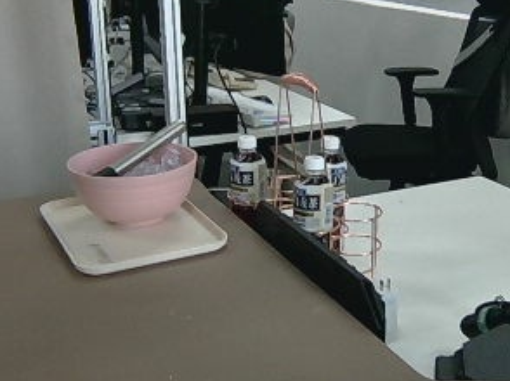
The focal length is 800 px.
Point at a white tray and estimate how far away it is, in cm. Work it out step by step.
Position in the image: (98, 246)
Opposite edges: (55, 235), (225, 238)
Apparent size = sqrt((225 - 55)**2 + (238 - 235)**2) = 170 px
Actual size ~ 25.4 cm
Depth = focal length * actual size / apparent size = 800 * 25.4 / 170 = 119.5 cm
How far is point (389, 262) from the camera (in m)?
1.38
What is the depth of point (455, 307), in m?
1.22
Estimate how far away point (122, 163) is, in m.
1.26
